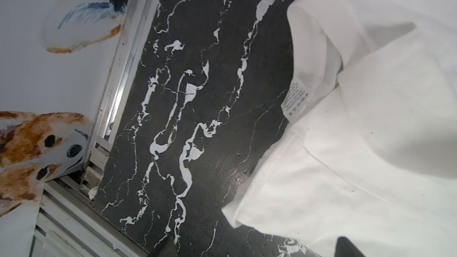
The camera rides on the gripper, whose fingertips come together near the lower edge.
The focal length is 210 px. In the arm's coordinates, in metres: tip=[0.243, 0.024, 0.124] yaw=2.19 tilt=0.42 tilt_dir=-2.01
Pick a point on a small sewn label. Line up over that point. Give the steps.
Small sewn label: pixel (292, 106)
Where the gripper would land: (281, 171)
Gap right in the picture ≈ 0.011 m
Gap up in the picture ≈ 0.061 m
Picture right, in the arm's axes = (cos(yaw), sin(yaw)) = (cos(2.19), sin(2.19)) = (-0.580, 0.814)
Picture up, in the arm's axes = (-sin(yaw), cos(yaw)) = (-0.814, -0.580)
Move = gap right × picture right + gap up × picture up = 0.011 × (-0.580, 0.814) + 0.061 × (-0.814, -0.580) = (-0.056, -0.026) m
New position = tip + move = (0.243, 0.024) + (-0.056, -0.026) = (0.187, -0.002) m
Distance to move = √((-0.056)² + (-0.026)²) = 0.062 m
Already lined up (within 0.02 m)? 0.062 ≥ 0.02, so no
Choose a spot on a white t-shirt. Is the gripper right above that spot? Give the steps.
White t-shirt: pixel (437, 25)
Where the gripper would land: (281, 171)
Gap right in the picture ≈ 0.121 m
Gap up in the picture ≈ 0.119 m
Picture right, in the arm's axes = (cos(yaw), sin(yaw)) = (cos(2.19), sin(2.19)) = (-0.580, 0.814)
Picture up, in the arm's axes = (-sin(yaw), cos(yaw)) = (-0.814, -0.580)
Move = gap right × picture right + gap up × picture up = 0.121 × (-0.580, 0.814) + 0.119 × (-0.814, -0.580) = (-0.167, 0.029) m
New position = tip + move = (0.243, 0.024) + (-0.167, 0.029) = (0.076, 0.053) m
Distance to move = √((-0.167)² + 0.029²) = 0.169 m
Lined up (within 0.02 m)? 0.169 ≥ 0.02, so no
